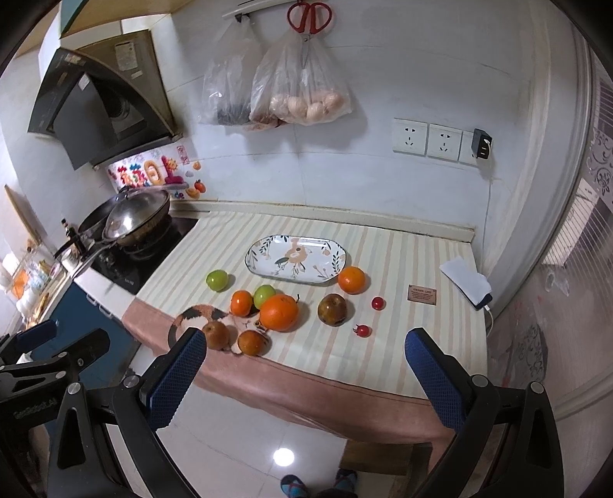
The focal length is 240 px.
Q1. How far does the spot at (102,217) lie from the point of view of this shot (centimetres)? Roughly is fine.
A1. That's 92 centimetres.

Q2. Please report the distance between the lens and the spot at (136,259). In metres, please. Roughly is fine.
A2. The spot at (136,259) sits about 0.77 metres away.

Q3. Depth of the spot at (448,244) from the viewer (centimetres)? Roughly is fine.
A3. 65 centimetres, roughly.

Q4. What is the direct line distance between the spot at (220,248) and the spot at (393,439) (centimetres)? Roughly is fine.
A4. Roughly 73 centimetres in a straight line.

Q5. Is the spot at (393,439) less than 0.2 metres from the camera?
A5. nope

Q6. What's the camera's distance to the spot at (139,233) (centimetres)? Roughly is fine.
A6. The depth is 69 centimetres.

